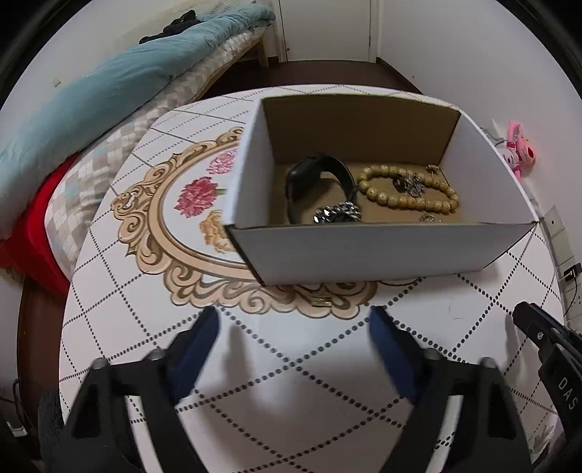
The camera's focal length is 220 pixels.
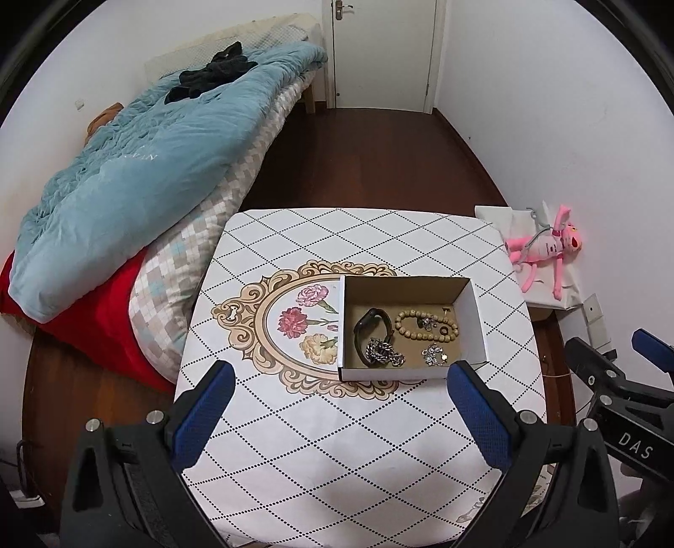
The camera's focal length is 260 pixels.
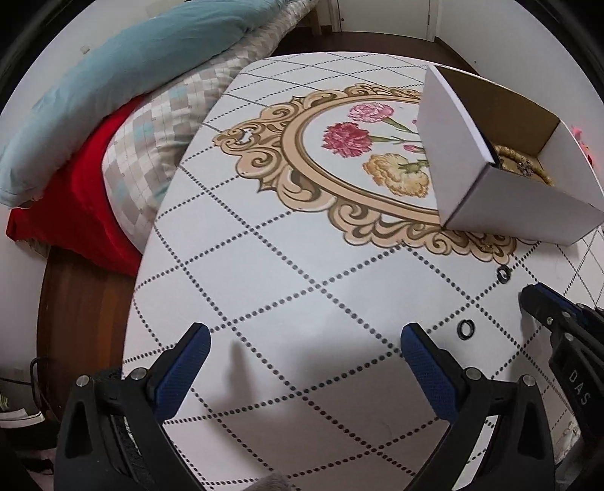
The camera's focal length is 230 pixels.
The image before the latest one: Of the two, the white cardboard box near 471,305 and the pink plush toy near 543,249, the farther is the pink plush toy.
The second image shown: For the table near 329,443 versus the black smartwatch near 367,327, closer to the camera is the table.
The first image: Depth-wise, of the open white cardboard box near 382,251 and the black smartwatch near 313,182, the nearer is the open white cardboard box.
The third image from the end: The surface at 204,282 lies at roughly fifteen centimetres from the camera.
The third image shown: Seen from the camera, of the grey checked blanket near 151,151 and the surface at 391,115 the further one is the grey checked blanket near 151,151.
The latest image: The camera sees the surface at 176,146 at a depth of twenty-five centimetres.
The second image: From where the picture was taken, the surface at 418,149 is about one hundred forty-four centimetres away.
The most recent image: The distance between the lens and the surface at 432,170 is fifteen centimetres.
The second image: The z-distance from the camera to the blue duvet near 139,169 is thirty-four centimetres.
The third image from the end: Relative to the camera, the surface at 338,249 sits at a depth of ten centimetres.
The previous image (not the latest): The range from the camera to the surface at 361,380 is thirty centimetres.
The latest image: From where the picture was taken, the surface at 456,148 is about eleven centimetres away.
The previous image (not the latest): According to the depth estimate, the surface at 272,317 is thirty-seven centimetres from the camera.
